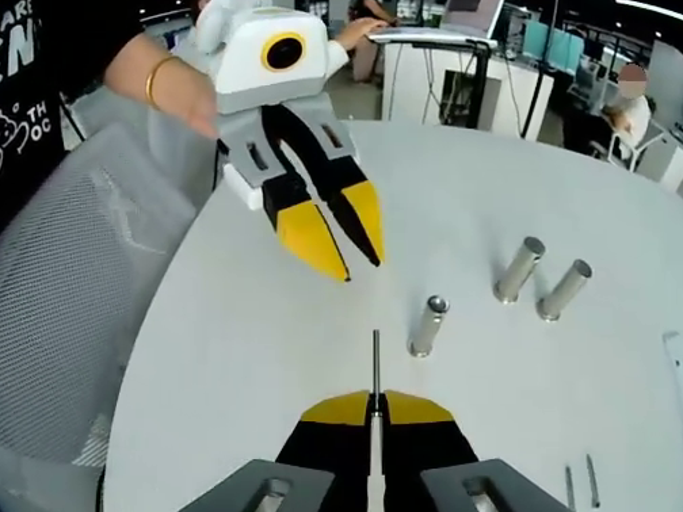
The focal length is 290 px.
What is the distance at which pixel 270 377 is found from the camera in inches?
7.53

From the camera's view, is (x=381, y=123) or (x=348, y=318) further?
(x=381, y=123)

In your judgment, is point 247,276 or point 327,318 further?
point 247,276

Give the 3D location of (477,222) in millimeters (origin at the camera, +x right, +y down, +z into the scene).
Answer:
(149, -38, 291)

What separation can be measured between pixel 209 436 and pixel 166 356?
8.1 centimetres

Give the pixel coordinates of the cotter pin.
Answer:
(376,360)

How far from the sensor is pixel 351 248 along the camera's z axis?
10.67 inches

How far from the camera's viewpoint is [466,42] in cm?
40.5

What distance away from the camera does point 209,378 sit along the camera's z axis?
0.621 ft

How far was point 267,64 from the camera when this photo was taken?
0.443ft

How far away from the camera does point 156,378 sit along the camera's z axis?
0.613 ft

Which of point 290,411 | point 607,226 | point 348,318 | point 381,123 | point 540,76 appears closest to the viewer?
point 290,411

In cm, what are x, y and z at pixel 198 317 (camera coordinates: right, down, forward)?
(-12.6, 5.3, 22.6)

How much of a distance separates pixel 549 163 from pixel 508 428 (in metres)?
0.455

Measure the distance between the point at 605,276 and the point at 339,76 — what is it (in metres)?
4.301

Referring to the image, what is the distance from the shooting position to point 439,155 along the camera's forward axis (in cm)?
39.2

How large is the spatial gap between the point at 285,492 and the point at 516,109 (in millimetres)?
2125

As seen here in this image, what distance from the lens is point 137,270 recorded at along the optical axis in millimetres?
260
